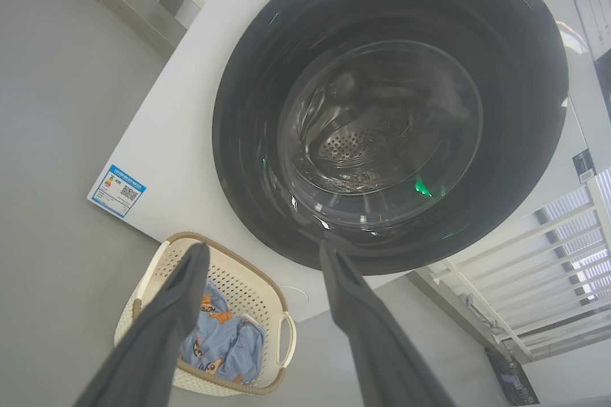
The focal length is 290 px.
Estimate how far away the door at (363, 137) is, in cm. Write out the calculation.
True span ≈ 47.1 cm
Endpoints: (211, 137), (559, 137)
Span in pixels = 559 - 211 = 348 px
Depth = focal length * true span / span in pixels = 290 * 47.1 / 348 = 39.2 cm
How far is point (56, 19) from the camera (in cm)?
78.9
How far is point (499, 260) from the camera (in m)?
1.570
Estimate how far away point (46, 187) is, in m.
0.516
